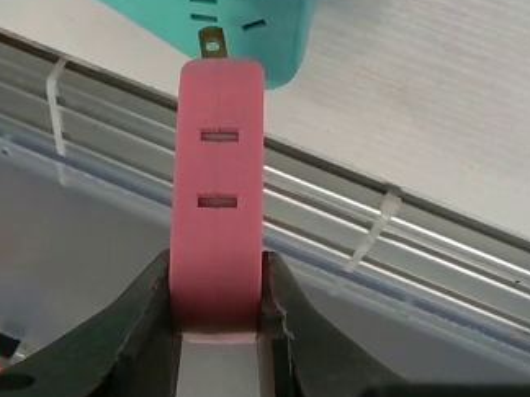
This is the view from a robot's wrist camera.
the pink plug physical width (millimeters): 16
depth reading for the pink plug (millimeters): 117
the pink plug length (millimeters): 51
